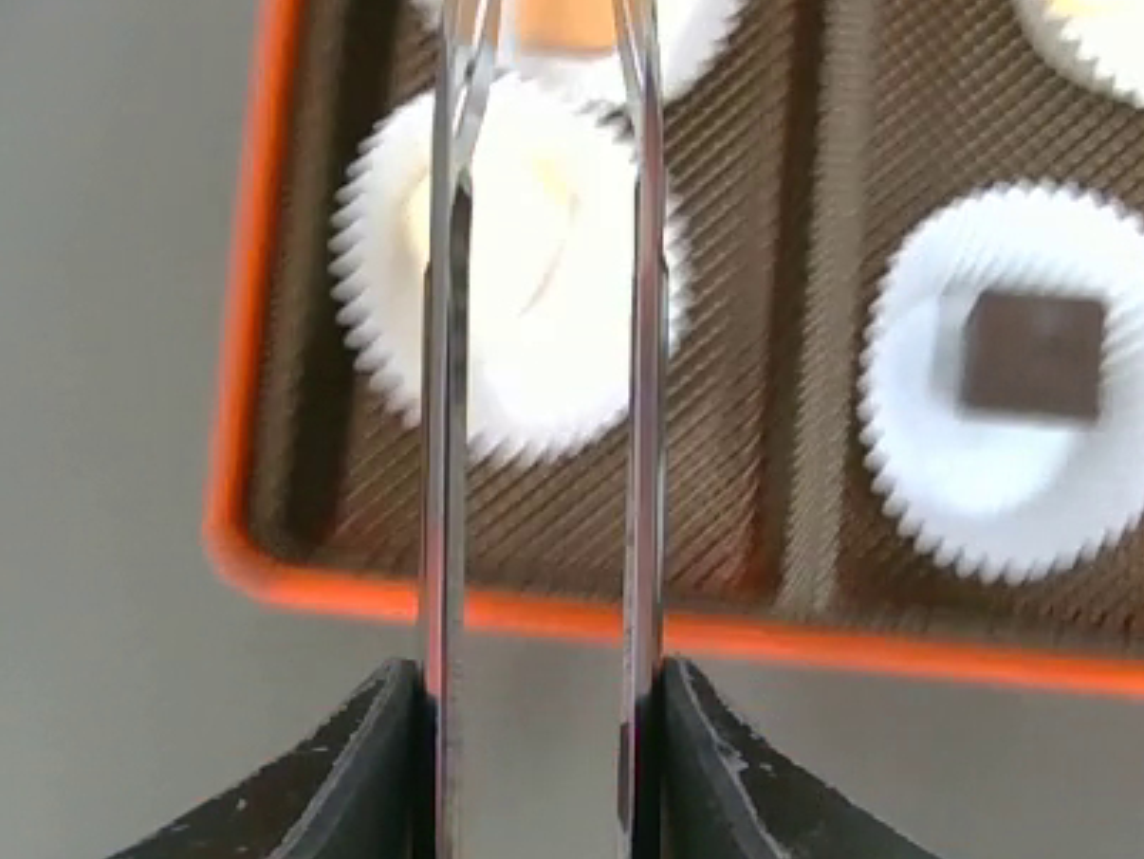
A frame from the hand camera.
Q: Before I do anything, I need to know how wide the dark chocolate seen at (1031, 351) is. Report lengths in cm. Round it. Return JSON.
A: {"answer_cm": 3}
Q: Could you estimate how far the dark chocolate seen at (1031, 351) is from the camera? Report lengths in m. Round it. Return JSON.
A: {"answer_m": 0.23}
